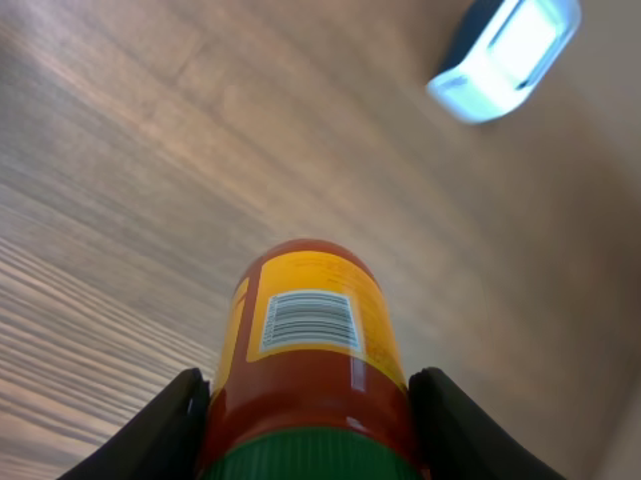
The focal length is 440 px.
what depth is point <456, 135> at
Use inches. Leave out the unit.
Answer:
20.0
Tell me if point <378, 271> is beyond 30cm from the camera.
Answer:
Yes.
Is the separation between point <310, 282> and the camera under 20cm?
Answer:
Yes.
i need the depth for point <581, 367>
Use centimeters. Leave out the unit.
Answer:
69.6
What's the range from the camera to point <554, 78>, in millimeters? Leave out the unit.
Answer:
574
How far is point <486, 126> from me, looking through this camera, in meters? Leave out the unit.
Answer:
0.530
